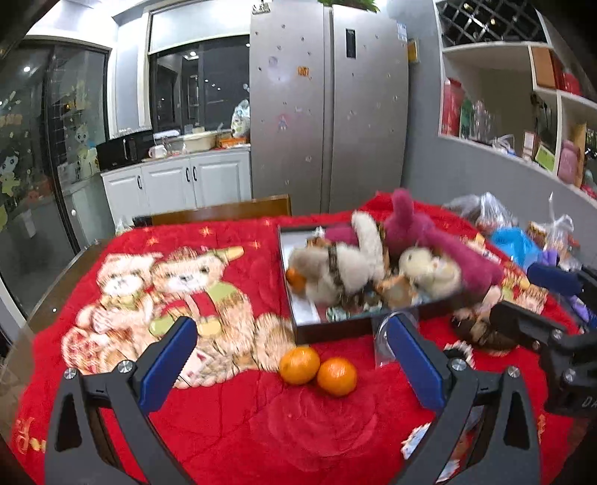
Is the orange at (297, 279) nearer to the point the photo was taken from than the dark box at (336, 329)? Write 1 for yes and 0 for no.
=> 0
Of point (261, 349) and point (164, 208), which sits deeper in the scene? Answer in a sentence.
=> Given point (261, 349) and point (164, 208), the farther one from the lens is point (164, 208).
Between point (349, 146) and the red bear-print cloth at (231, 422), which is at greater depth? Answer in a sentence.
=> Of the two, point (349, 146) and the red bear-print cloth at (231, 422), the farther is point (349, 146).
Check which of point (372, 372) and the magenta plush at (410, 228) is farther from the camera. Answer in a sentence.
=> From the camera's viewpoint, the farther of point (372, 372) and the magenta plush at (410, 228) is the magenta plush at (410, 228).
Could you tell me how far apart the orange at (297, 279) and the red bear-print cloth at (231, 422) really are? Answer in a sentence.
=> A string stretched from the orange at (297, 279) to the red bear-print cloth at (231, 422) would measure 18.6 cm.
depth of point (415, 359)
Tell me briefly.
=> The picture puts point (415, 359) at a depth of 7.6 cm.
